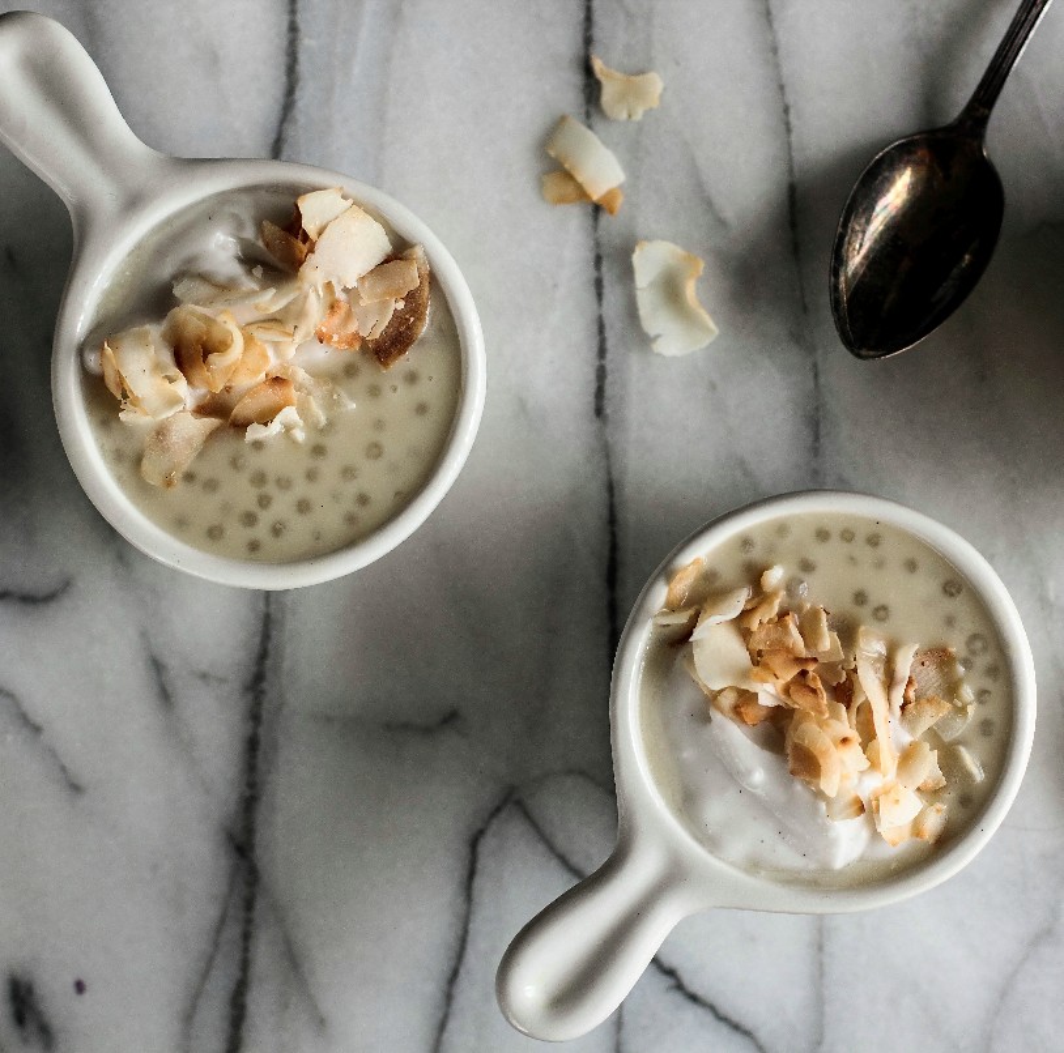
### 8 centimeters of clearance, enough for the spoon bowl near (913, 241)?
yes

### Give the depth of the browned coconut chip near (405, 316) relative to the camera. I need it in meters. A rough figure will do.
0.43 meters or so.

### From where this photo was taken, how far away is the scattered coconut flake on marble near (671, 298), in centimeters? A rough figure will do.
Around 48 centimeters.

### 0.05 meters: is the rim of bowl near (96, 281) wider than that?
yes

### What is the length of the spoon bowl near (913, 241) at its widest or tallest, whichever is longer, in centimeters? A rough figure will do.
It's about 6 centimeters long.

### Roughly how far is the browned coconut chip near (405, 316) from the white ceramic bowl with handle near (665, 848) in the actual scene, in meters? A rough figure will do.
Roughly 0.14 meters.

